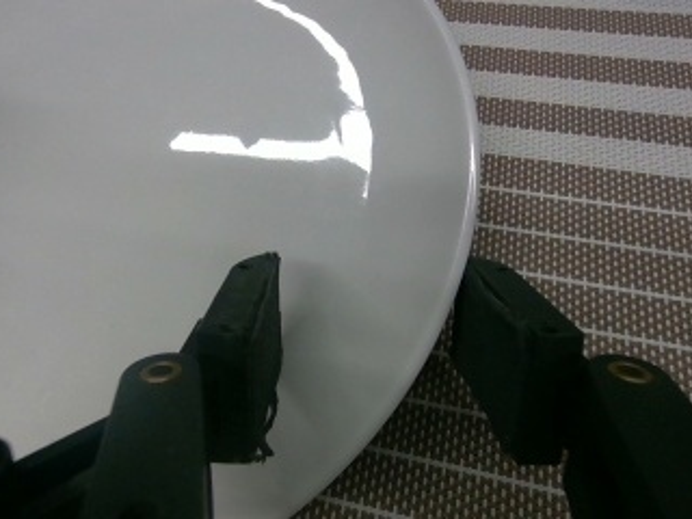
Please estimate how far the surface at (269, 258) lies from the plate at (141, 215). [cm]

5.5 centimeters.

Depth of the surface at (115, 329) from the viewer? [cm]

11.0 centimeters.

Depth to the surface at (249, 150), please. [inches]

5.1 inches.

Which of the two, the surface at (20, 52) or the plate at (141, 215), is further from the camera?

The surface at (20, 52).

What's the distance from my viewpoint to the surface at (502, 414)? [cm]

7.6 centimeters.

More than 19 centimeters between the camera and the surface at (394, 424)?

No.

